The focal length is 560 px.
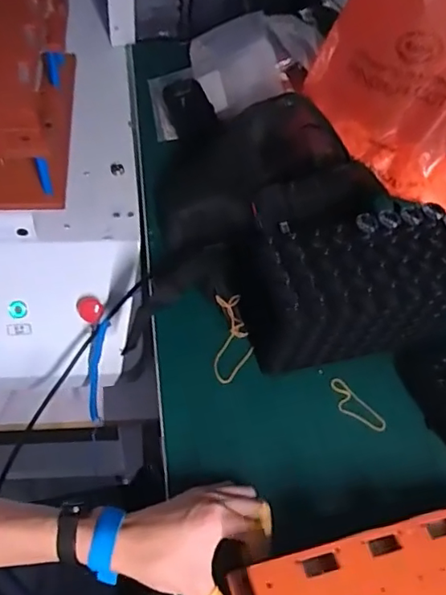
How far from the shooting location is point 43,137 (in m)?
0.550

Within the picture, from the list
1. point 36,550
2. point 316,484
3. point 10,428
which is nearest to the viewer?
point 36,550

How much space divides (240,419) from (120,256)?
0.785ft

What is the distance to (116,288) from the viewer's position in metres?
0.664

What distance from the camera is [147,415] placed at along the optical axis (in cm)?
75.9

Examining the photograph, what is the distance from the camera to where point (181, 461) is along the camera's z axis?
551 millimetres

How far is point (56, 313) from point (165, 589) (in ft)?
1.150

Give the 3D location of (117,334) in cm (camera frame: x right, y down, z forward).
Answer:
(-13.1, 4.6, 68.2)

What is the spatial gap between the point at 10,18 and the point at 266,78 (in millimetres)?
341

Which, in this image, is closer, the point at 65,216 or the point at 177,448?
the point at 177,448

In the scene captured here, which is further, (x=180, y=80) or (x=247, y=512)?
(x=180, y=80)

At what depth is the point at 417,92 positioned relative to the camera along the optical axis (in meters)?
0.651

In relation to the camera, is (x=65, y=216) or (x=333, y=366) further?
(x=65, y=216)

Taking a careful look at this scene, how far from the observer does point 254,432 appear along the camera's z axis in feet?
1.860

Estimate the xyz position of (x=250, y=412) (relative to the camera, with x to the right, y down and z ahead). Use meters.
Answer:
(0.027, 0.119, 0.575)

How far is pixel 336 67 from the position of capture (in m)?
0.707

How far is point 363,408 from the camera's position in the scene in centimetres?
56.9

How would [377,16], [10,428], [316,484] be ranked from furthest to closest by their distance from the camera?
1. [10,428]
2. [377,16]
3. [316,484]

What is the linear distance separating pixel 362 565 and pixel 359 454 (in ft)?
0.459

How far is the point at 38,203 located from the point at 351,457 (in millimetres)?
424

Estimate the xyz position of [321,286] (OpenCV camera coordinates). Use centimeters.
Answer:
(8.9, -0.9, 52.2)

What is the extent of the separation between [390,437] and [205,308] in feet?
0.739

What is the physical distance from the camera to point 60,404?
0.726 metres
